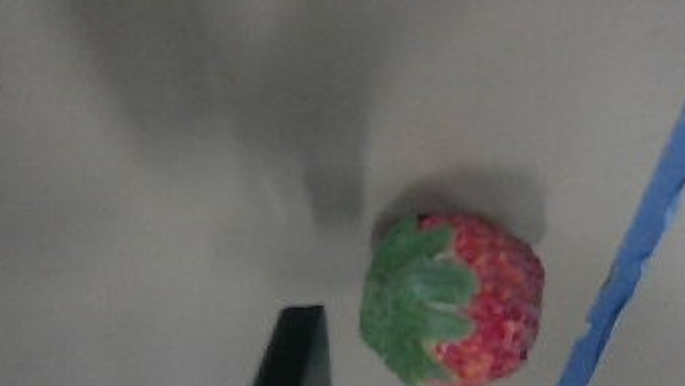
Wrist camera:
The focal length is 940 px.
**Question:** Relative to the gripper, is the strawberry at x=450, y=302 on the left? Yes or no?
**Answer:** yes

